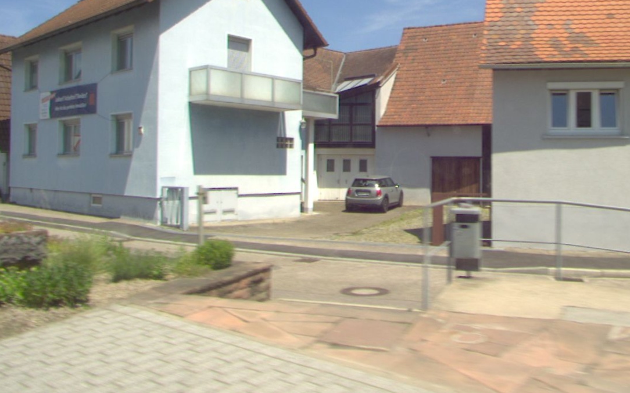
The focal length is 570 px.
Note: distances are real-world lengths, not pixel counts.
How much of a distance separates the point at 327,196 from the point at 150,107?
41.9 ft

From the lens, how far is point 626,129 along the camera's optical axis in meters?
11.7

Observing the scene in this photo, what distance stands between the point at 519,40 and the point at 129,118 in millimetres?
12809

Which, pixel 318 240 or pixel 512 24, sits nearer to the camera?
pixel 512 24

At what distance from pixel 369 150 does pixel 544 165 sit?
632 inches

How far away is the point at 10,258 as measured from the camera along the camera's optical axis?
264 inches

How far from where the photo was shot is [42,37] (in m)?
22.1

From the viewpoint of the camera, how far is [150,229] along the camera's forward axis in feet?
55.4

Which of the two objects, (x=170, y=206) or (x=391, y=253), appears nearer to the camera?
(x=391, y=253)

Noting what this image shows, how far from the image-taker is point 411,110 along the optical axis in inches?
1056

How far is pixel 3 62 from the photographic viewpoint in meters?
29.6

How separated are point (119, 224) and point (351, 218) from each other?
25.6ft

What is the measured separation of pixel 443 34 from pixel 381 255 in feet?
64.1

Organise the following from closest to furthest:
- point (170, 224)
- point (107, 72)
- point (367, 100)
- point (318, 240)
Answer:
point (318, 240), point (170, 224), point (107, 72), point (367, 100)

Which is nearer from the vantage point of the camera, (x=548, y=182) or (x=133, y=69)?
(x=548, y=182)

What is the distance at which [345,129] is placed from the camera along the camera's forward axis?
3221 cm

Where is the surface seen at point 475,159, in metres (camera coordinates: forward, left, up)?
(25.10, -7.25, 1.59)

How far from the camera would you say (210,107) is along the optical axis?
18.7 meters

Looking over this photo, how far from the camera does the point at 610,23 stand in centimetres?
1229

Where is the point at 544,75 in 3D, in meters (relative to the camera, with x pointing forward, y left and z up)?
(12.23, -5.21, 2.64)

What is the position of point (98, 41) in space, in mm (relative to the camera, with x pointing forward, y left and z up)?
(20590, 7292, 5136)

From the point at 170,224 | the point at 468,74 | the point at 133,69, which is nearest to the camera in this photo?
the point at 170,224

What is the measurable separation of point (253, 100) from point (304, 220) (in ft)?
14.6
